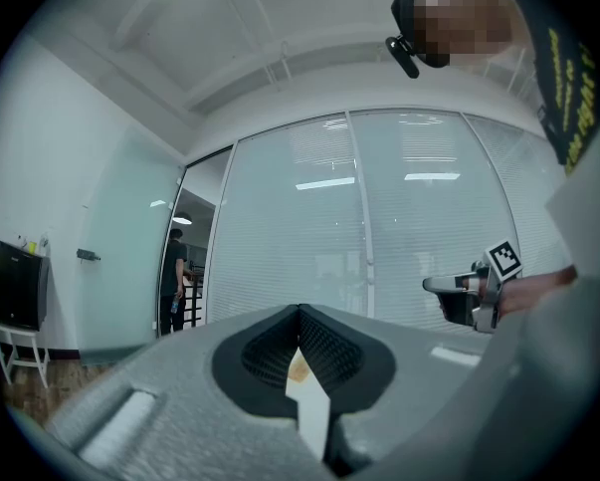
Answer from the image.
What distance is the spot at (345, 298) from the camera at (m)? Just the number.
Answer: 0.736
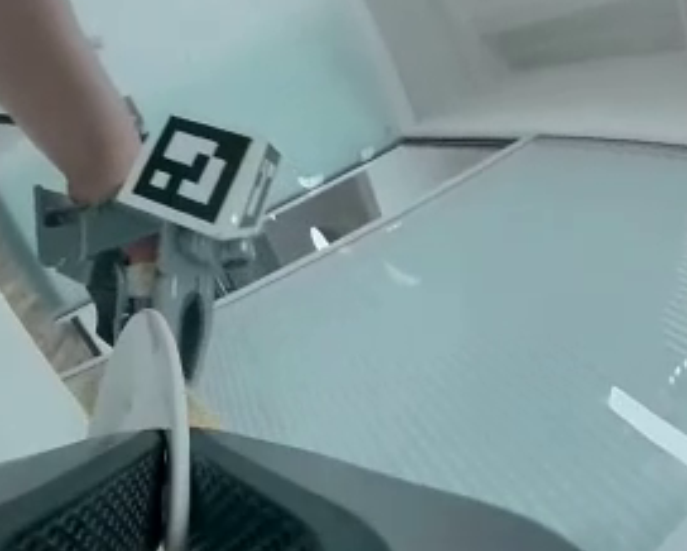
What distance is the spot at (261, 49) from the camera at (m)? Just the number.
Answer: 1.826
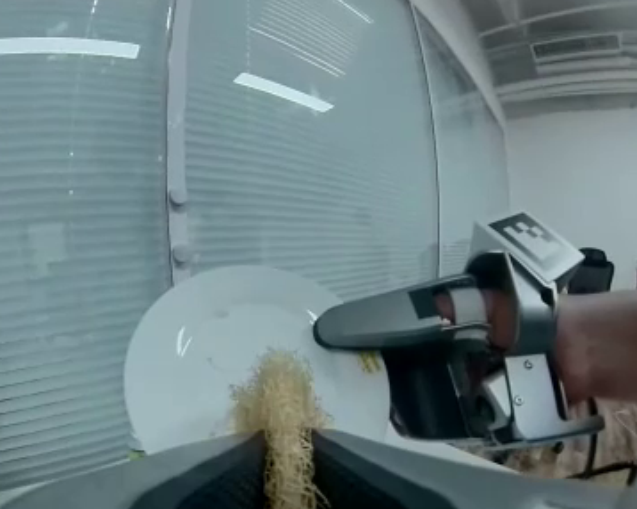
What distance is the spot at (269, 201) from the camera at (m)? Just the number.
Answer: 0.576
